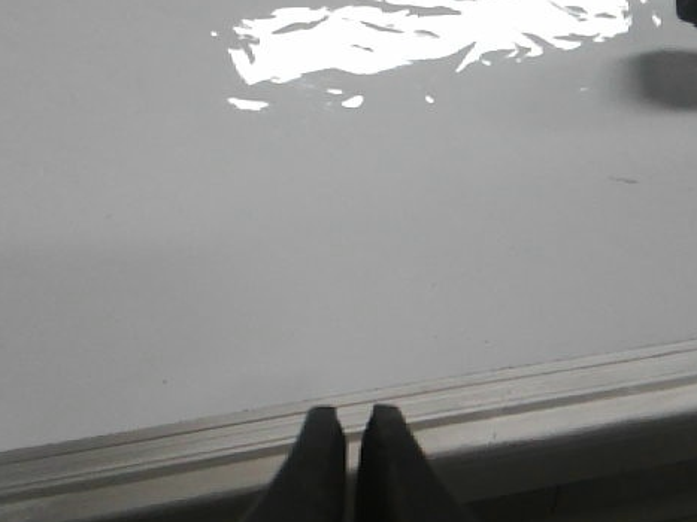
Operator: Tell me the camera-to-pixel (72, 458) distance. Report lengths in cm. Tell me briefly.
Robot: Pixel (72, 458) sits about 15.5 cm away.
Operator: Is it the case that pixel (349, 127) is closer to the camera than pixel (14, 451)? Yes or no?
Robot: no
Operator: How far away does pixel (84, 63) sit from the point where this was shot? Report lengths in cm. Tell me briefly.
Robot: Around 19.6 cm.
